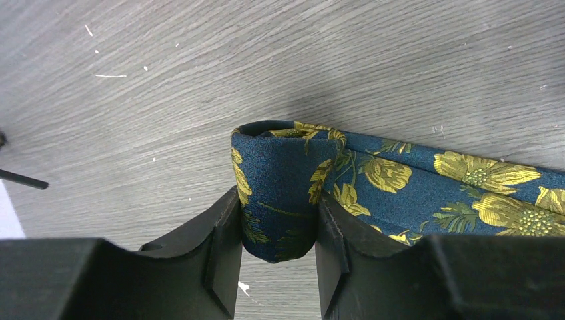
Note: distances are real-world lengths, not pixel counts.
The straight-line distance between the spot at pixel (x=108, y=167) and the spot at pixel (x=254, y=191) is 21.6 cm.
The spot at pixel (x=30, y=223) and the spot at pixel (x=510, y=209) are 47.5 cm apart.
The spot at pixel (x=108, y=167) sits 26.7 cm from the camera.
The camera is separated from the spot at pixel (x=510, y=209) by 13.7 cm.
